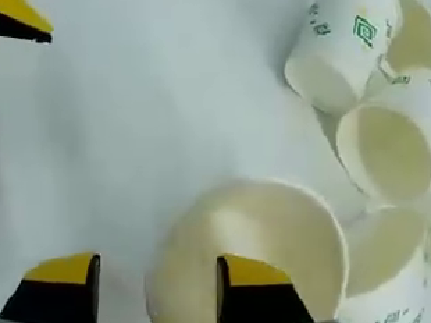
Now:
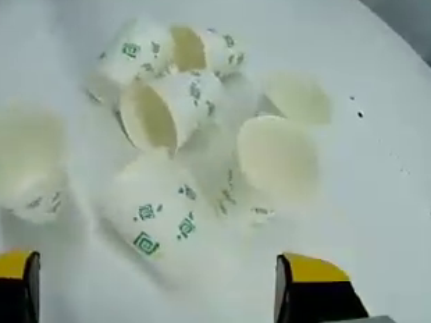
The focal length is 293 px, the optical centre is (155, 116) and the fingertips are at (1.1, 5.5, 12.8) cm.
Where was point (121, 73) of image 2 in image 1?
[351, 66]
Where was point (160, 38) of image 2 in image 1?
[391, 14]
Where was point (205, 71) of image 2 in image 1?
out of view
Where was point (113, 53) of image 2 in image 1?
[339, 31]
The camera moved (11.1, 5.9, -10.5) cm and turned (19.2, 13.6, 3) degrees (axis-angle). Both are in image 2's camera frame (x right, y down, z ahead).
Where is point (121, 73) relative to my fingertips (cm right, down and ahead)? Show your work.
In image 1: (351, 66)
Lens distortion: too large to triangulate
Depth by eye: about 26.9 cm
Right of the camera = (x - centre x) * depth / focal length = (121 - 155) * 26.9 / 293 = -3.1 cm
Down from the camera = (y - centre y) * depth / focal length = (73 - 116) * 26.9 / 293 = -3.9 cm
From the fingertips = (right, down, depth) - fingertips = (-3.1, -3.9, 26.9) - (1.1, 5.5, 12.8) = (-4.2, -9.4, 14.1) cm
Would closing now pinch that exact spot? no
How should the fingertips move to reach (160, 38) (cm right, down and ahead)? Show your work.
In image 1: (391, 14)
Lens distortion: too large to triangulate
Depth by eye: about 29.4 cm
Right of the camera: about 0.5 cm
Down from the camera: about -8.0 cm
From the fingertips = (right, down, depth) - fingertips = (0.5, -8.0, 29.4) - (1.1, 5.5, 12.8) = (-0.6, -13.5, 16.6) cm
Would closing now pinch that exact spot? no
